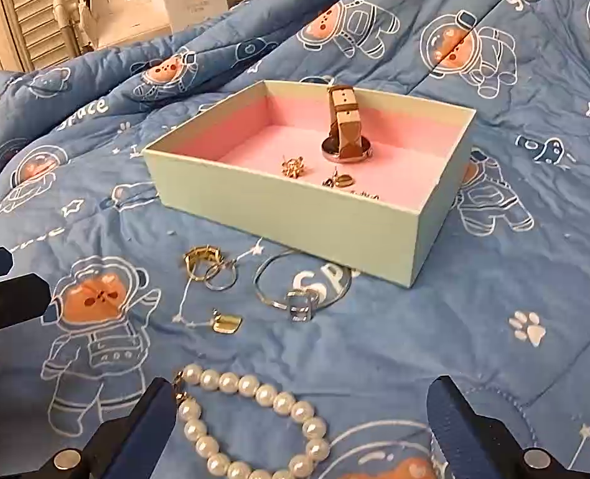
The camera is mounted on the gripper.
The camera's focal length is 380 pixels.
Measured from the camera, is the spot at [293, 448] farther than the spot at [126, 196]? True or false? False.
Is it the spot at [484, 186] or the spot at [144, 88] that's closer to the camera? The spot at [484, 186].
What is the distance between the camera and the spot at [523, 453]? ~2.5 inches.
